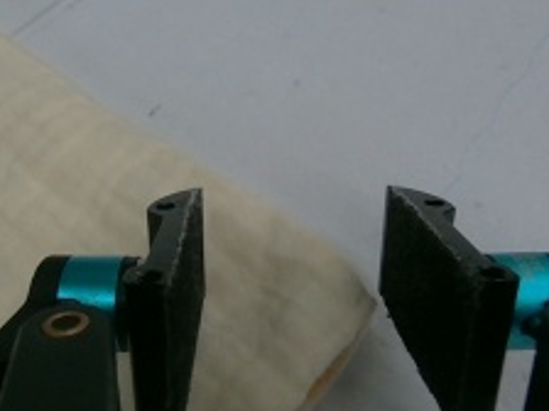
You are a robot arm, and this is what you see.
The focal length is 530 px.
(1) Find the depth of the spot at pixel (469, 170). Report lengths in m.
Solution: Roughly 0.132 metres
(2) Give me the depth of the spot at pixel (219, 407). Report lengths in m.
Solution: Roughly 0.103 metres
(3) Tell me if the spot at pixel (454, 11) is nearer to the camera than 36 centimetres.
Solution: Yep
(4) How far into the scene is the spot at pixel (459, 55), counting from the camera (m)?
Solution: Roughly 0.151 metres
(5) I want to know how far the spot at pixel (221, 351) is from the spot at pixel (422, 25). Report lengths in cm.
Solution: Roughly 11.2 centimetres
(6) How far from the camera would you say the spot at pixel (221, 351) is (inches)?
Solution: Roughly 3.9 inches
